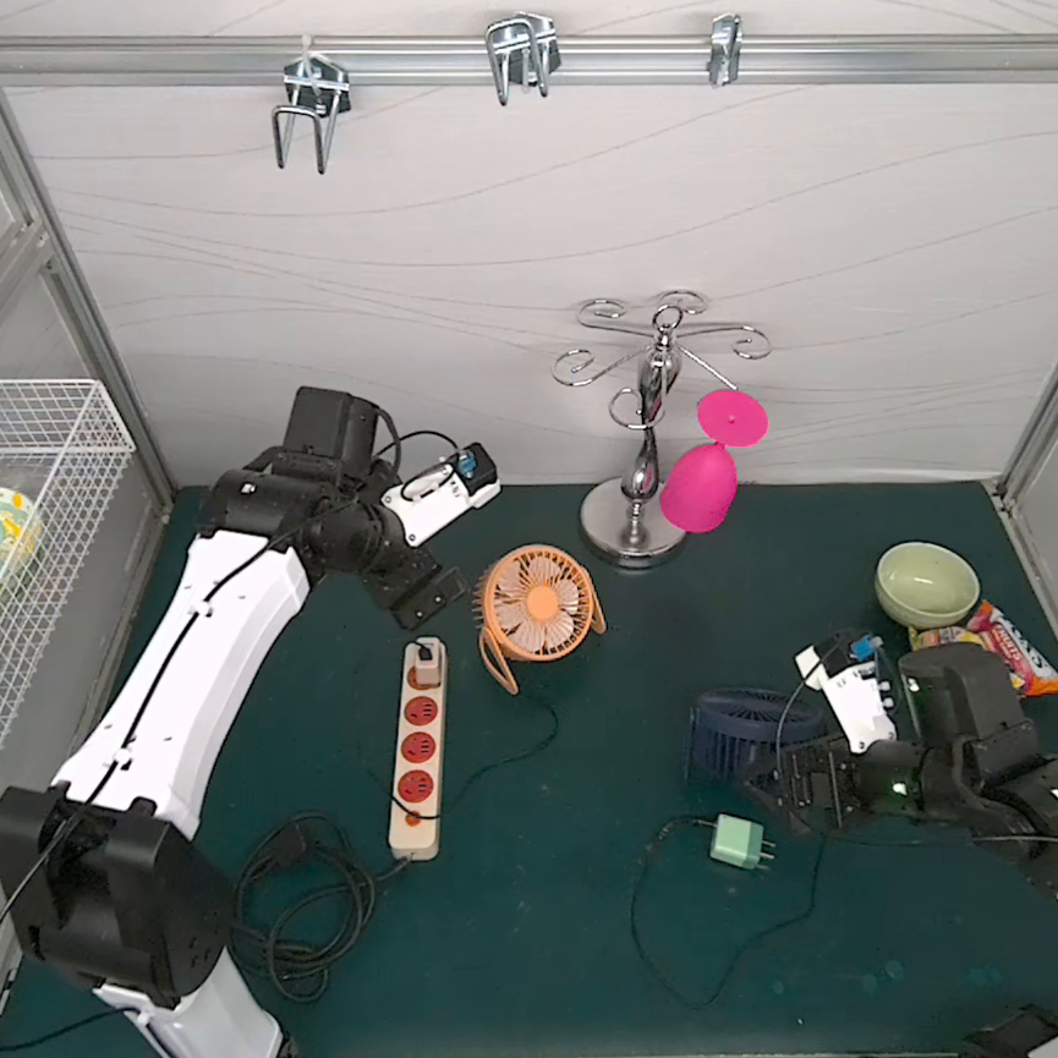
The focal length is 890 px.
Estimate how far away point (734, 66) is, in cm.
79.6
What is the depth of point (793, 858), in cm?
90.1
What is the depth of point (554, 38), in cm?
78.2
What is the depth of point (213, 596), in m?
0.52
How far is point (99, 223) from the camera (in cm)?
96.4
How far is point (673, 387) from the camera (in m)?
1.00
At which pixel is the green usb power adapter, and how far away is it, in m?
(740, 842), 0.888 m
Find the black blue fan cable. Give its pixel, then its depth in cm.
(773, 930), 87.1 cm
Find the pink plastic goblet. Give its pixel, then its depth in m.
(699, 494), 1.017 m
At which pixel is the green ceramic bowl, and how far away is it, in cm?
(922, 585), 109.2 cm
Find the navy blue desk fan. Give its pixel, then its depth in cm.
(725, 725), 88.9 cm
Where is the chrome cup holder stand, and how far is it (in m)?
(628, 522), 1.190 m
